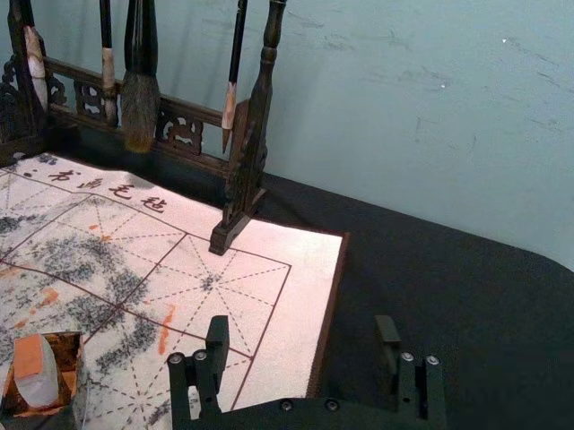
Tell me the distance between point x=495, y=160 and the block at x=38, y=375. (Unit: cm)
42.6

Point x=419, y=181: less than 90 centimeters from camera? Write 1 for yes and 0 for no.
1

Work out how far the block at x=38, y=375 is from the camera's viewpoint. (Unit: cm)
14.2

